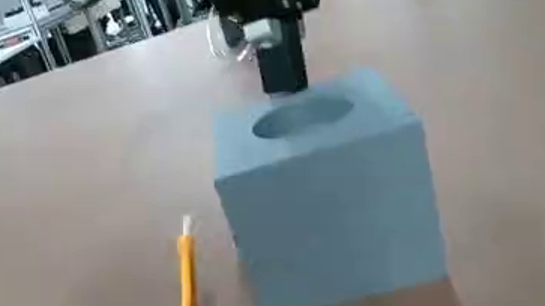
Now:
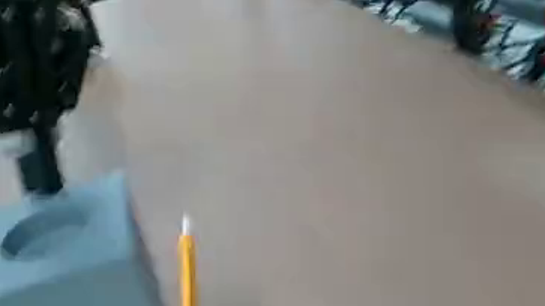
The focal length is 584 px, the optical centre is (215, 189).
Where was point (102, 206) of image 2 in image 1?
[362, 91]
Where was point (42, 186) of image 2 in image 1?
[285, 85]
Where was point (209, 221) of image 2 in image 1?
[445, 151]
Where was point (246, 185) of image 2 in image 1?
[482, 119]
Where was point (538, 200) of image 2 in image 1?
out of view
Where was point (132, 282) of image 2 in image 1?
[416, 159]
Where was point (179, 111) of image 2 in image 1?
[377, 69]
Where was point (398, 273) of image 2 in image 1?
out of view
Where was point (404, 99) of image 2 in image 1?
out of view
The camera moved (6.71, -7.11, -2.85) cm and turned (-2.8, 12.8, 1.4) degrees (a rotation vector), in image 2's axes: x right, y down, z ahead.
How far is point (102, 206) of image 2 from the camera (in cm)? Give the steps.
Same point in image 1: (362, 91)
Lens distortion: small
With the camera's turn undone = (362, 91) rotated by (2.8, -12.8, -1.4) degrees = (227, 63)
Disparity in y = 63 − 206 = -143 px
Pixels from centre = 63 − 189 = -126 px
Depth = (focal length × move down − pixels from centre × move ahead) / disparity = (584 × (-7.11) − (-126) × (-2.85)) / (-143) = (-4152.24 − 359.1) / (-143) = -4511.34 / (-143) = 31.5 cm
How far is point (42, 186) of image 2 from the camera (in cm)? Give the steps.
Same point in image 1: (285, 85)
Lens distortion: small
With the camera's turn undone = (285, 85) rotated by (2.8, -12.8, -1.4) degrees = (151, 55)
Disparity in y = 55 − 186 = -131 px
Pixels from centre = 55 − 189 = -134 px
Depth = (focal length × move down − pixels from centre × move ahead) / disparity = (584 × (-7.11) − (-134) × (-2.85)) / (-131) = (-4152.24 − 381.9) / (-131) = -4534.14 / (-131) = 34.6 cm
